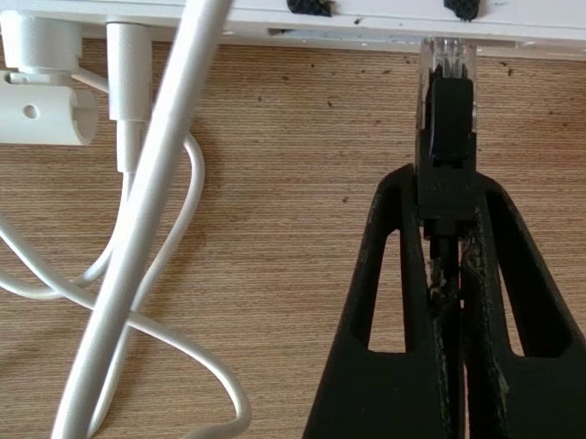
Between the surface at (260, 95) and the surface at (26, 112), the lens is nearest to the surface at (26, 112).
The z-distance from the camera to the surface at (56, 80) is 12 centimeters.
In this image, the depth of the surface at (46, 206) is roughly 15 centimeters.
